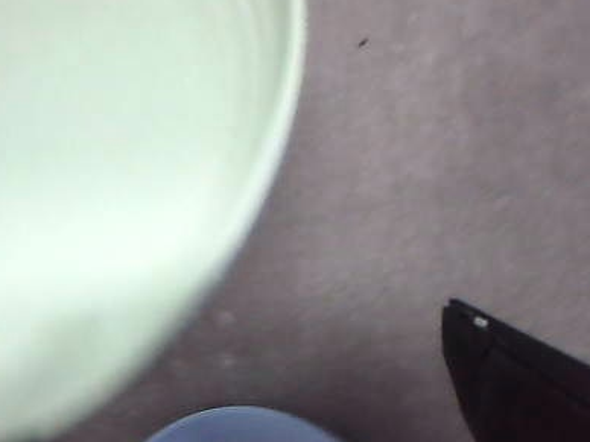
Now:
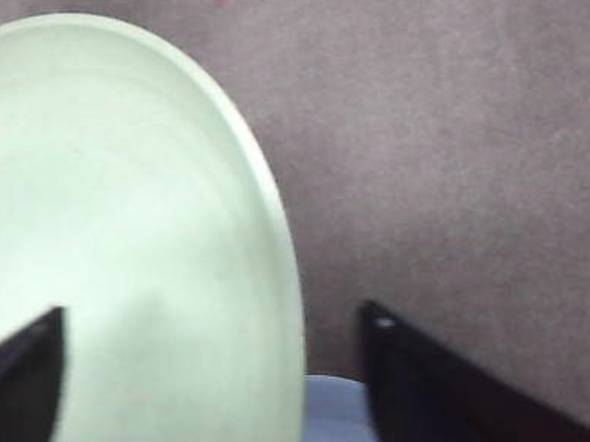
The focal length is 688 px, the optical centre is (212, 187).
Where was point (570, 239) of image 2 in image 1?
[502, 299]
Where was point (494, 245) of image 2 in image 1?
[430, 298]
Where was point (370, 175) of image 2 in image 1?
[318, 219]
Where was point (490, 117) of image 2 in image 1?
[438, 179]
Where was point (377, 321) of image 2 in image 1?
on the gripper
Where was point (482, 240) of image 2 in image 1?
[419, 293]
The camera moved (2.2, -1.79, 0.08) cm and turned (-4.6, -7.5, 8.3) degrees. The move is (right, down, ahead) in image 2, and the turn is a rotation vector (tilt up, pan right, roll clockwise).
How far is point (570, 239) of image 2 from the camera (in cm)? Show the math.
Match in image 1: (502, 299)
Lens distortion: small
With the camera's turn undone = (502, 299) rotated by (4.6, 7.5, -8.3) degrees = (622, 197)
Parallax in x = 622 - 570 = 52 px
Pixels from centre = 622 - 212 = 410 px
Depth = (focal length * move right - pixels from centre * move ahead) / parallax = (688 * 2.2 - 410 * 0.08) / 52 = (1513.6 - 32.8) / 52 = 1480.8 / 52 = 28.5 cm
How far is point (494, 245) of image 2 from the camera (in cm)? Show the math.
Match in image 1: (430, 298)
Lens distortion: small
With the camera's turn undone = (430, 298) rotated by (4.6, 7.5, -8.3) degrees = (542, 206)
Parallax in x = 542 - 494 = 48 px
Pixels from centre = 542 - 212 = 330 px
Depth = (focal length * move right - pixels from centre * move ahead) / parallax = (688 * 2.2 - 330 * 0.08) / 48 = (1513.6 - 26.4) / 48 = 1487.2 / 48 = 31.0 cm
